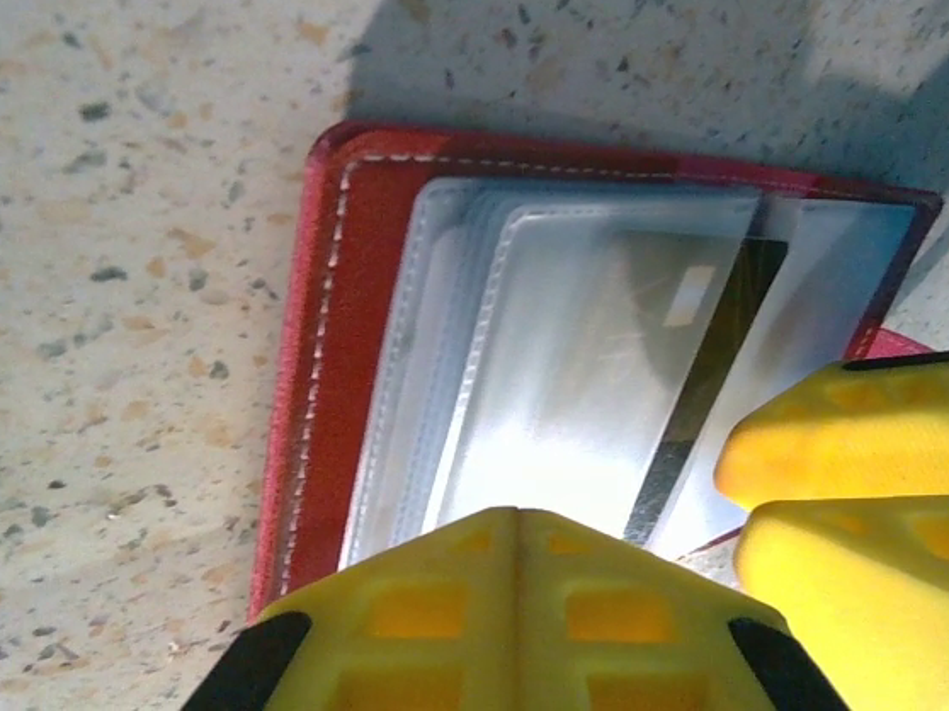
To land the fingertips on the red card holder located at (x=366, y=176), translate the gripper 0.6 in to the left, 2.1 in up and 0.0 in back.
